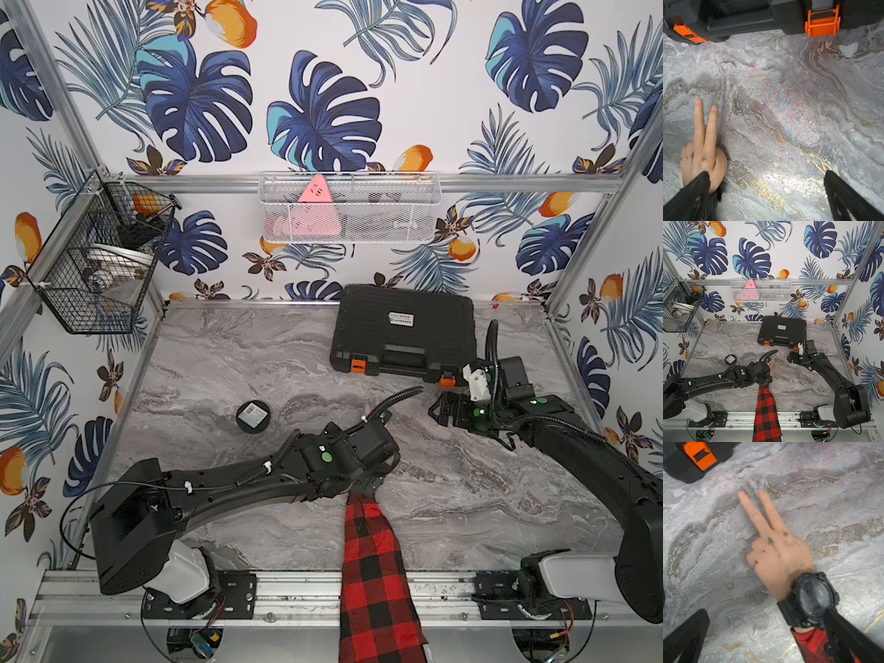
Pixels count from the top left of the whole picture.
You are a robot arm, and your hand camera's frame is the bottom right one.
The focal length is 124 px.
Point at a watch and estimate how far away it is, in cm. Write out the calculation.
Location: (814, 601)
Edges: (791, 627), (828, 581)
Apparent size = √((828 - 791)² + (627 - 581)²) = 59 px
True size ≈ 6.4 cm
Distance from the camera = focal length · true size / apparent size = 124 · 6.4 / 59 = 13.5 cm
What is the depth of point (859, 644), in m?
0.062
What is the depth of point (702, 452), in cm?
22.0
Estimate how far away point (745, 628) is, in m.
0.202
